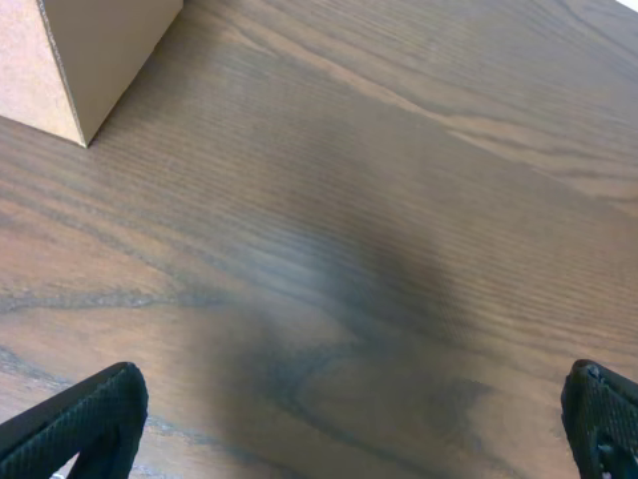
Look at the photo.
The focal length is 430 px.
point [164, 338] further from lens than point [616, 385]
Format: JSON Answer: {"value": true}
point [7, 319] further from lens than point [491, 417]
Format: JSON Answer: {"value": false}
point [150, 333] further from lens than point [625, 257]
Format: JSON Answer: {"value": false}
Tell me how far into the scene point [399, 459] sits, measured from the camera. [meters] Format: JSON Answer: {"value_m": 0.218}
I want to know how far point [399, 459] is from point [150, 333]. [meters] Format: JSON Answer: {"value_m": 0.139}
